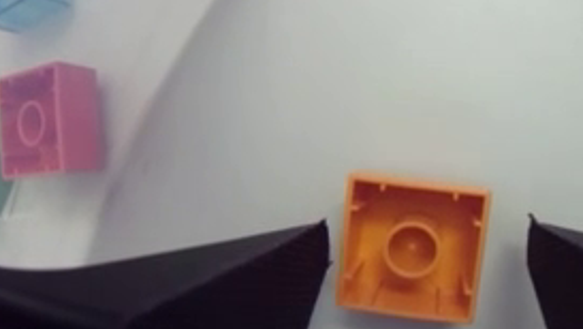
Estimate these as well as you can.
which one closer to camera, point (259, 133) or the orange brick at (413, 248)?

the orange brick at (413, 248)

which one closer to camera, point (455, 52) or point (95, 161)?

point (455, 52)

Tell me how far into the scene point (440, 50) sits, measured from the camera.

12.0 cm

Looking at this photo, what's the depth of point (426, 92)?

12.2 cm

